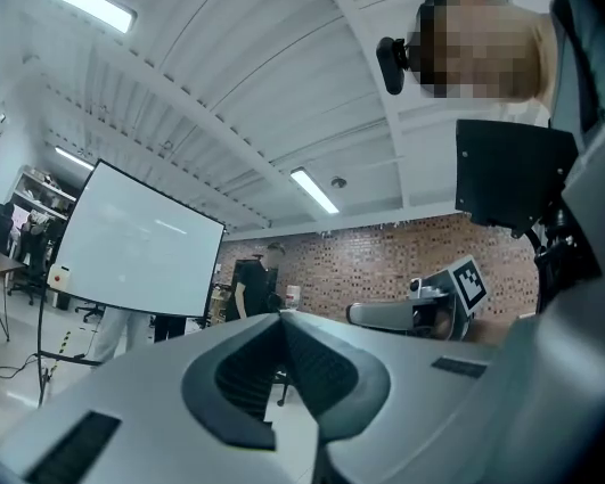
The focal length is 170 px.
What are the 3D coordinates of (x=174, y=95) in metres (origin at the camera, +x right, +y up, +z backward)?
(-1.512, 1.770, -1.304)

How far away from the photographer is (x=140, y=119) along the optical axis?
164.5 centimetres

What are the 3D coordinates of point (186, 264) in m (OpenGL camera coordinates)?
(-1.090, -0.239, -1.422)

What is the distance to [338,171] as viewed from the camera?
116.49 inches

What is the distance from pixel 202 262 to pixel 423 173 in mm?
3734

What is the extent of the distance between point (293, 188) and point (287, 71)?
217.9cm

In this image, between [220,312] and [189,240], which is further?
[220,312]

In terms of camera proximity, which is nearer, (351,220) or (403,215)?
(403,215)

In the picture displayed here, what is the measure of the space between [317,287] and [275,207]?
2288 millimetres

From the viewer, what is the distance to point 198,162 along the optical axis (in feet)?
9.19

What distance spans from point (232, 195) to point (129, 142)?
2606 millimetres

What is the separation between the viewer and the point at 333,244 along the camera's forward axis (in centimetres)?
401.7

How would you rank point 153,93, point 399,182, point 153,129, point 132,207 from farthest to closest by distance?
point 399,182 > point 153,129 > point 153,93 > point 132,207

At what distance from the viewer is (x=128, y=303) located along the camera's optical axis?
3.060 ft

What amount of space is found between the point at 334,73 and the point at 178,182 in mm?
3974

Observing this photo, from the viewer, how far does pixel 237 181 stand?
11.240 ft

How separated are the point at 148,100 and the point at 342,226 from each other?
14.408ft

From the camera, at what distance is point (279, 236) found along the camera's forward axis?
4.84 metres

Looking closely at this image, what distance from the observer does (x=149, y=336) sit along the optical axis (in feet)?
7.35

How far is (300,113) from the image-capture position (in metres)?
1.88

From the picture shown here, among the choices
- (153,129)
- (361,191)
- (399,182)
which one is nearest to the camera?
(153,129)

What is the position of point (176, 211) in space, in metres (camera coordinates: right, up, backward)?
(-1.175, 0.269, -1.339)

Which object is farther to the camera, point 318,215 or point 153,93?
point 318,215
